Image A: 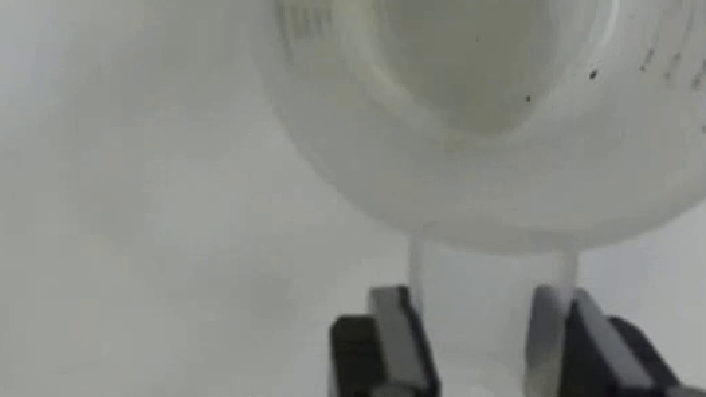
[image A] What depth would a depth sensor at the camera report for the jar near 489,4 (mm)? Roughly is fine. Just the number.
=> 238
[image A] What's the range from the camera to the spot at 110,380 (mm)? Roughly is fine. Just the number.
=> 261
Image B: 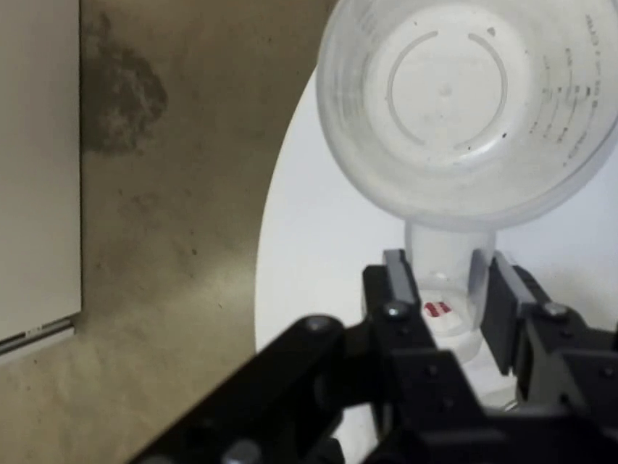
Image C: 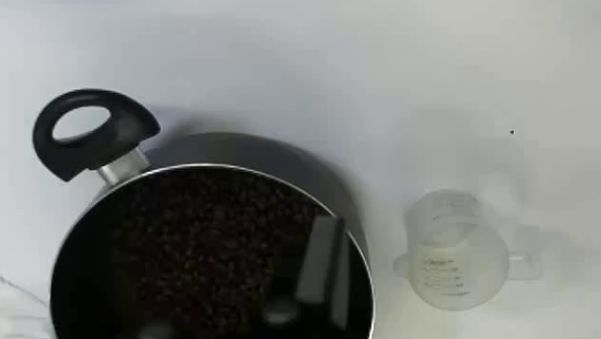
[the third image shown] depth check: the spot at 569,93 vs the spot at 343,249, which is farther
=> spot at 569,93
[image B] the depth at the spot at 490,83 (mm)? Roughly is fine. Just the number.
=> 166
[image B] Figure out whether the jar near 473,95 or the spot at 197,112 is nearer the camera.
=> jar near 473,95
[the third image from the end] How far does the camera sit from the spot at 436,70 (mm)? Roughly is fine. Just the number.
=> 241
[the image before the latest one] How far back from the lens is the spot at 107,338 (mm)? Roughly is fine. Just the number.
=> 1906
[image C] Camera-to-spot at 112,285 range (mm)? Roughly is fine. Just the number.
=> 638
